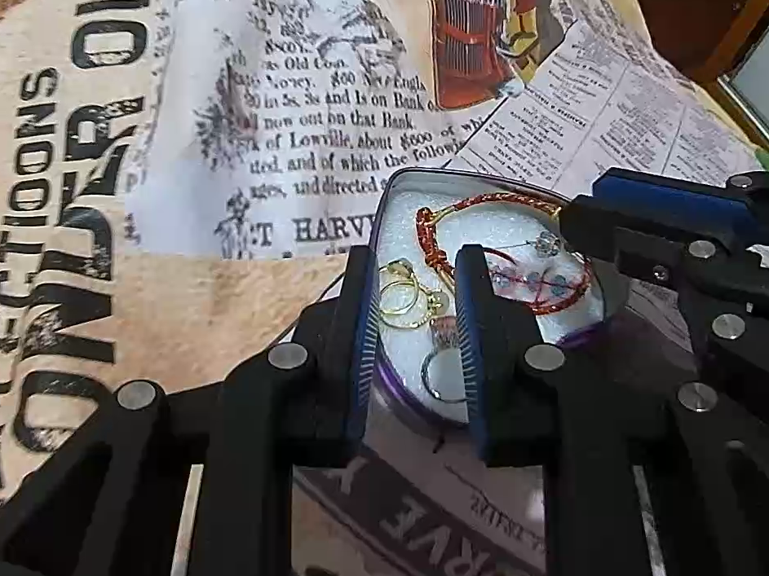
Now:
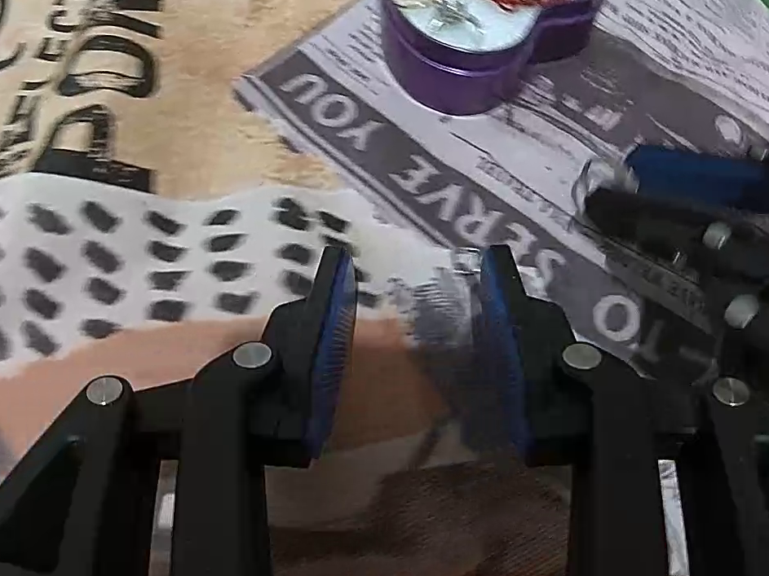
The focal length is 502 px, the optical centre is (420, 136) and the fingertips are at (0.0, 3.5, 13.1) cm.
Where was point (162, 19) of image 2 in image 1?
[113, 327]
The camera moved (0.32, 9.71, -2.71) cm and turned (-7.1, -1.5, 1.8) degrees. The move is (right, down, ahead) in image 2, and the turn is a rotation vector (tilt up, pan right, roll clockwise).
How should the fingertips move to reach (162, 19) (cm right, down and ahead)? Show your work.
In image 1: (113, 327)
Lens distortion: too large to triangulate
Estimated depth ≈ 17.4 cm
Right of the camera ≈ -10.1 cm
Down from the camera ≈ -4.6 cm
Offset = (right, down, depth) - fingertips = (-10.1, -4.6, 17.4) - (0.0, 3.5, 13.1) = (-10.1, -8.1, 4.3) cm
Between the fingers? no
